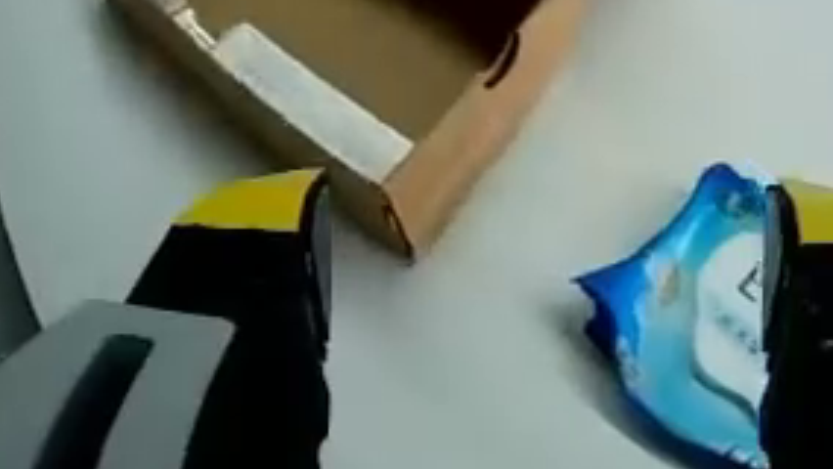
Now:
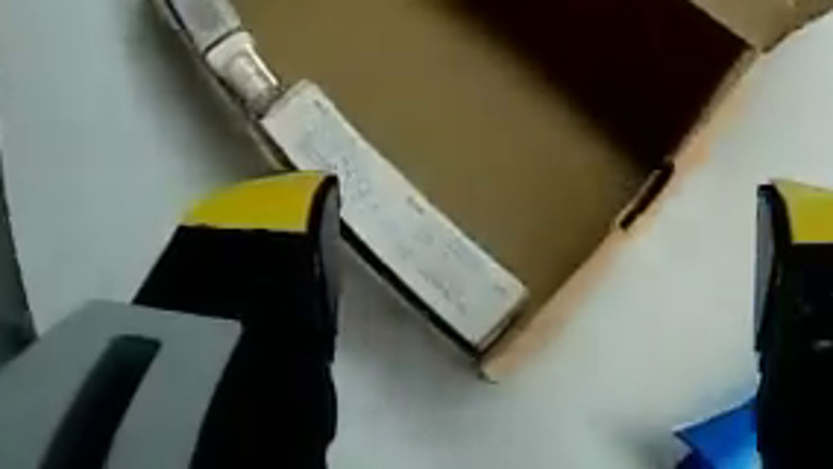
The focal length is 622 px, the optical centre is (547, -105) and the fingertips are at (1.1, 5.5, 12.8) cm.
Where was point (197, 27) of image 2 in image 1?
[160, 2]
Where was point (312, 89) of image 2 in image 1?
[249, 26]
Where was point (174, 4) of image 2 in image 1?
out of view
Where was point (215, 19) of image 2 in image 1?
out of view
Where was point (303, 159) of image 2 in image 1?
[247, 80]
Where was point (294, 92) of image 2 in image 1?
[235, 31]
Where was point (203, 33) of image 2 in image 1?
[165, 6]
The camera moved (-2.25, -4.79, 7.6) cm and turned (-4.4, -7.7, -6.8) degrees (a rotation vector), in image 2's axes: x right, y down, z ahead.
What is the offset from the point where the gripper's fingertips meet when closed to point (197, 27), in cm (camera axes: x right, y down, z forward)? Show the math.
Match in image 1: (160, 2)
Lens distortion: large, but it mostly cancels out here
With the camera's turn undone = (160, 2) rotated by (4.4, 7.7, 6.8) degrees = (263, -90)
Parallax in y = -90 − 27 = -117 px
Pixels from centre = -90 − (-105) = 15 px
Depth = (focal length × move down − pixels from centre × move ahead) / parallax = (622 × (-4.79) − 15 × 7.6) / (-117) = (-2979.38 − 114) / (-117) = -3093.38 / (-117) = 26.4 cm
Right of the camera ≈ -17.0 cm
Down from the camera ≈ 6.4 cm
From the fingertips = (right, down, depth) − fingertips = (-17.0, 6.4, 26.4) − (1.1, 5.5, 12.8) = (-18.1, 0.9, 13.6) cm
If I closed now, would that point be between the fingertips? no
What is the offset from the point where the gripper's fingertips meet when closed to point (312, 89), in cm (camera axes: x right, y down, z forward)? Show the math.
Match in image 1: (249, 26)
Lens distortion: large, but it mostly cancels out here
With the camera's turn undone = (249, 26) rotated by (4.4, 7.7, 6.8) degrees = (339, -58)
Parallax in y = -58 − 89 = -147 px
Pixels from centre = -58 − (-105) = 47 px
Depth = (focal length × move down − pixels from centre × move ahead) / parallax = (622 × (-4.79) − 47 × 7.6) / (-147) = (-2979.38 − 357.2) / (-147) = -3336.58 / (-147) = 22.7 cm
Right of the camera ≈ -9.4 cm
Down from the camera ≈ 7.7 cm
From the fingertips = (right, down, depth) − fingertips = (-9.4, 7.7, 22.7) − (1.1, 5.5, 12.8) = (-10.5, 2.2, 9.9) cm
If I closed now, would that point be between the fingertips? no
